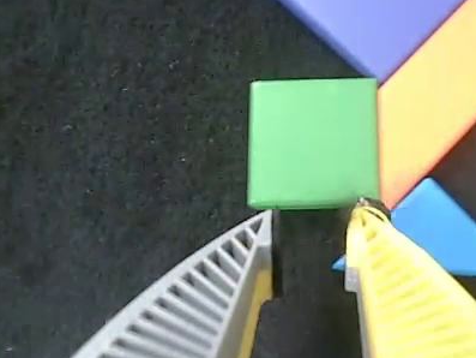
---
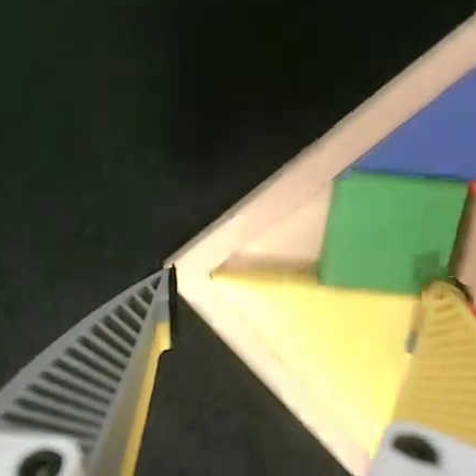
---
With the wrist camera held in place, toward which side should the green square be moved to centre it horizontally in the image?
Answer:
left
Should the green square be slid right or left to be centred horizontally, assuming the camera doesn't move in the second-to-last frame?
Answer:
left
